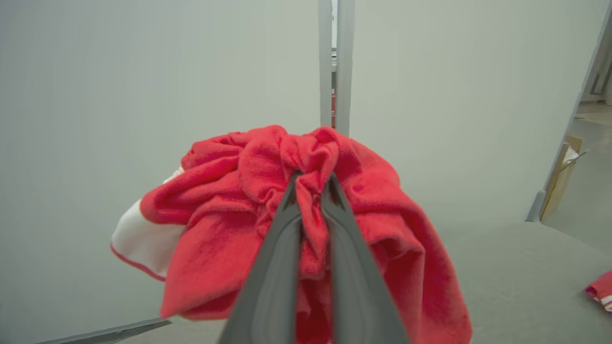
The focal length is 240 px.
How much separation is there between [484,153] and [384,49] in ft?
1.739

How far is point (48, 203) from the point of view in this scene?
498 mm

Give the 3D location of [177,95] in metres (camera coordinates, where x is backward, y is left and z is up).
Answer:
(-0.485, 0.269, 0.142)

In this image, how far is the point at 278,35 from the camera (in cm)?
49.0

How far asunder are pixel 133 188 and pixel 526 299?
83.9 centimetres

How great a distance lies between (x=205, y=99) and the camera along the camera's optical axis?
1.649 feet

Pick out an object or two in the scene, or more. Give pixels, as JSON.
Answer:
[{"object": "red garment", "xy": [372, 209]}]

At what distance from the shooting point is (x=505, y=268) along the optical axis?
0.478 meters

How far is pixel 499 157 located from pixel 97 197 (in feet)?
3.951

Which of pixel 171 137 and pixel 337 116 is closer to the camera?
pixel 171 137

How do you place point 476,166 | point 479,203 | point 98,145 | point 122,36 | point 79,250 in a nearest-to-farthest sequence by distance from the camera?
point 122,36
point 98,145
point 79,250
point 476,166
point 479,203

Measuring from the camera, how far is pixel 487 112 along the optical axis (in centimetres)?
71.6

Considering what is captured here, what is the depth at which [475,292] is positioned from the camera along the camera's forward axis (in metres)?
0.424

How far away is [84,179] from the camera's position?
501mm

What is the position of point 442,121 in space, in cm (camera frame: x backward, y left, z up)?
(-68.6, -40.4, 12.5)

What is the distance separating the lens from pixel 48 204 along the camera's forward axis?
499mm

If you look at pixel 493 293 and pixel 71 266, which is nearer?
pixel 493 293

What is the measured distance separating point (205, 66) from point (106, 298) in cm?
69.4
